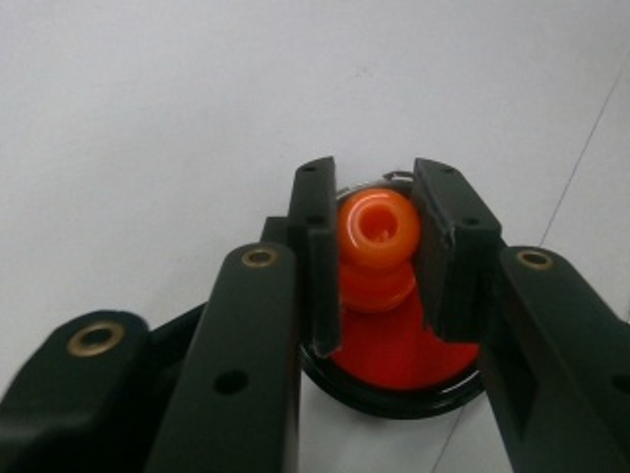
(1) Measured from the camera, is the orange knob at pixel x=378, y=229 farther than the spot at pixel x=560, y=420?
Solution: yes
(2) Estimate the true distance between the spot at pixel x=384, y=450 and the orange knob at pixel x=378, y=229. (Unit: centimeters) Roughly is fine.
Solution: 6 centimeters
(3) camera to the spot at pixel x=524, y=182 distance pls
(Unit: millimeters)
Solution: 142 millimeters
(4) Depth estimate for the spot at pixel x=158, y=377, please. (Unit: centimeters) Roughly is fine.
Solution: 7 centimeters
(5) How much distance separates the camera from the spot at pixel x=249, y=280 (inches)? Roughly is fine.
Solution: 3 inches
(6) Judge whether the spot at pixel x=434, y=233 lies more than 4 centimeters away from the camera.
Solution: yes
